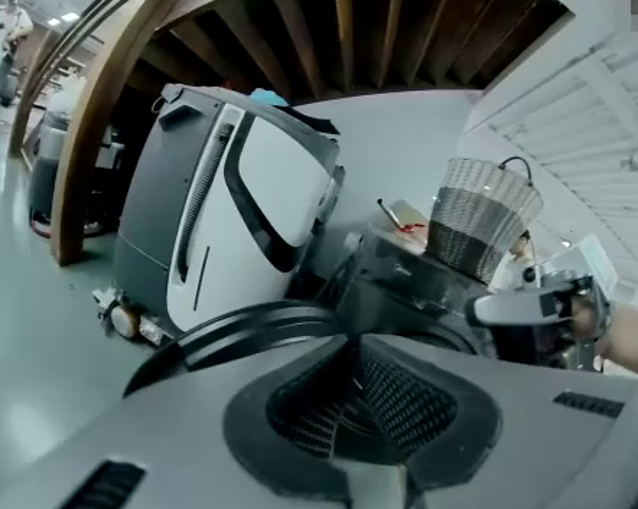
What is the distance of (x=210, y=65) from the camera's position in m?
0.978

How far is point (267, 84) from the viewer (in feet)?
4.459

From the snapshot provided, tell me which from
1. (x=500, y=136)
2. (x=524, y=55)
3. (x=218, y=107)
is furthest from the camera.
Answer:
(x=500, y=136)

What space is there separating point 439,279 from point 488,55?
176.2cm

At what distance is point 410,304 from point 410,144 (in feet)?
5.182

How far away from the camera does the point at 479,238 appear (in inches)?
24.49

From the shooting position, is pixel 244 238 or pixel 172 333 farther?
pixel 172 333

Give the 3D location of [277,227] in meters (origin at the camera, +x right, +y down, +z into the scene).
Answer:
(-0.127, -0.083, 0.668)

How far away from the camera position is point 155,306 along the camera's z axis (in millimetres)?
699

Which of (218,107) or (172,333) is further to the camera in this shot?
(172,333)

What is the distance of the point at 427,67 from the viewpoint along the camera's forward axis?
1.236 metres

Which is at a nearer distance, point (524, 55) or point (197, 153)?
point (197, 153)

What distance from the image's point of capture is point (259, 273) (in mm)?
693

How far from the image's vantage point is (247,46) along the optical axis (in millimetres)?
892

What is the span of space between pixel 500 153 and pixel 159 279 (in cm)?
367.2

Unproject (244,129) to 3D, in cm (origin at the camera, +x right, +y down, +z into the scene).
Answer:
(-22.5, -35.5, 56.3)

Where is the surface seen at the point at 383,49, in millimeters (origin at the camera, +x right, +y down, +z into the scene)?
(362, -1288, 980)

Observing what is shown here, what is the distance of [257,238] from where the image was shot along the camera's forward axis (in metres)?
0.656

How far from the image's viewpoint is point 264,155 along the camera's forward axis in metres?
0.587

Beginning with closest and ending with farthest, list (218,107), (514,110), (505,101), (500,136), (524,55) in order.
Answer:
(218,107) → (524,55) → (505,101) → (514,110) → (500,136)

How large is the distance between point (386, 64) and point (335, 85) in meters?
0.483

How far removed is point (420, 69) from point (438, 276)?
1872 mm

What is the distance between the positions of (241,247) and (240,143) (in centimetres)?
30.4
